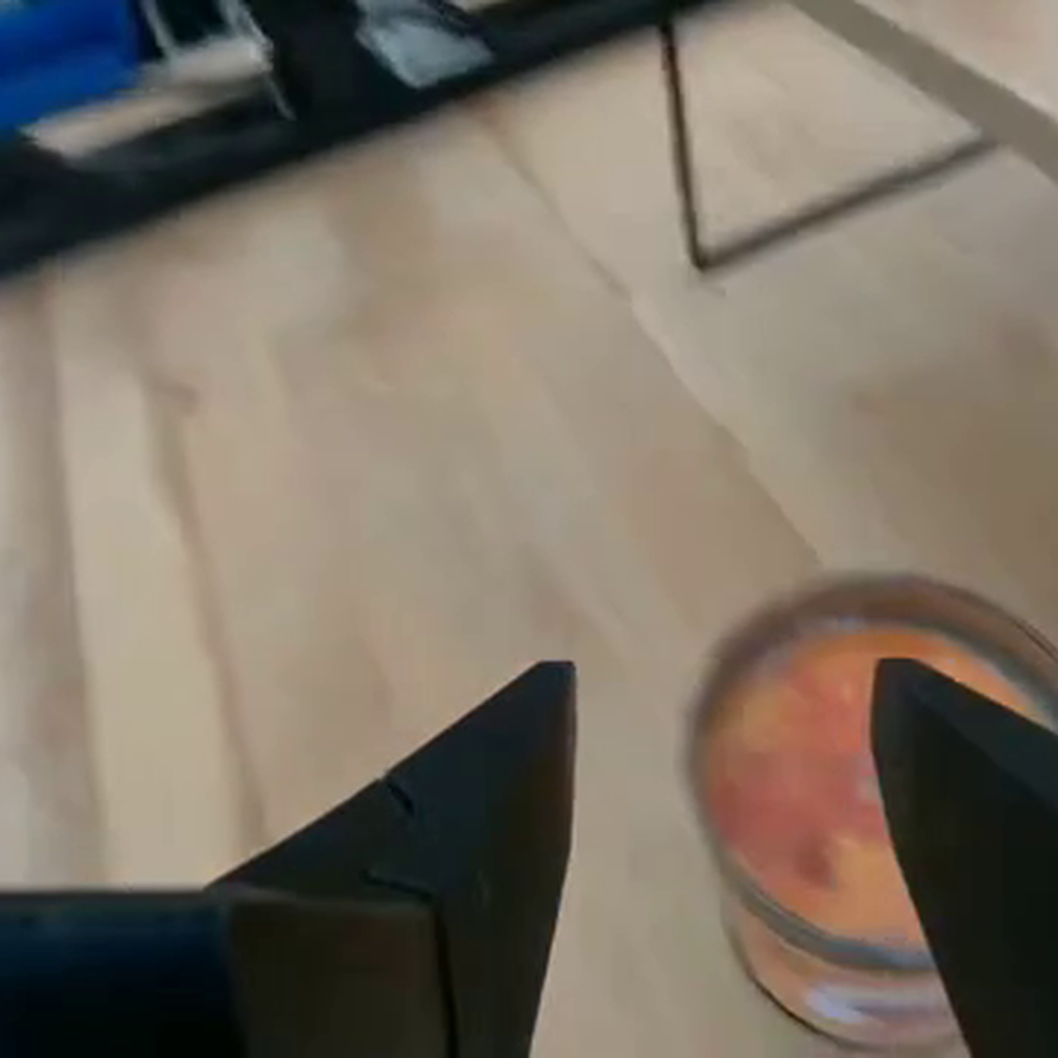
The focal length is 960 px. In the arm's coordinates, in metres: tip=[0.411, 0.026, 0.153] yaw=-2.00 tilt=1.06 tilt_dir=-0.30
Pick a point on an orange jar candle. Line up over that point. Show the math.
Orange jar candle: at (818, 906)
Where the gripper would land: (781, 901)
Error right in the image ≈ 0.005 m
Error up in the image ≈ 0.000 m
Image right, in the arm's axes = (cos(yaw), sin(yaw)) = (cos(-2.00), sin(-2.00)) = (-0.416, -0.909)
Image up, in the arm's axes = (-sin(yaw), cos(yaw)) = (0.909, -0.416)
Move = error right × image right + error up × image up = 0.005 × (-0.416, -0.909) + 0.000 × (0.909, -0.416) = (-0.002, -0.005) m
New position = tip + move = (0.411, 0.026) + (-0.002, -0.005) = (0.409, 0.021) m
Distance to move = √((-0.002)² + (-0.005)²) = 0.005 m
Lined up to begin with (within 0.02 m)? 0.005 < 0.02, so yes
